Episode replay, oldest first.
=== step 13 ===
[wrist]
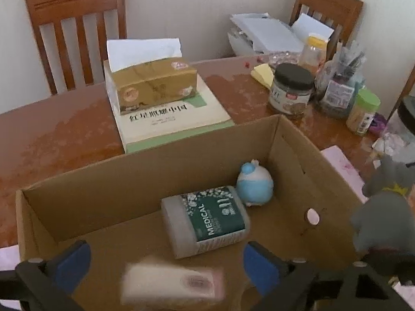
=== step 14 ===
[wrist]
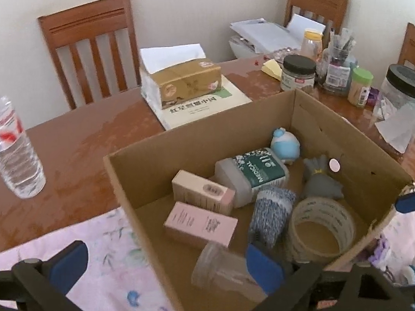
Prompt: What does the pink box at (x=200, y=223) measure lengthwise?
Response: 79 mm

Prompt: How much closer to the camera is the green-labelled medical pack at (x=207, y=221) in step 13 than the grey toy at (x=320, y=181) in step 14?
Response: 44 mm

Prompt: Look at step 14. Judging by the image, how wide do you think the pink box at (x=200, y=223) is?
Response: 45 mm

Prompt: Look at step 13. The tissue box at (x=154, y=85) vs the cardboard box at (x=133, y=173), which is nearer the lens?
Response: the cardboard box

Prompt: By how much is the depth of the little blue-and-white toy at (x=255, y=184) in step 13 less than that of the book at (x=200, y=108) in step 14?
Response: 188 mm

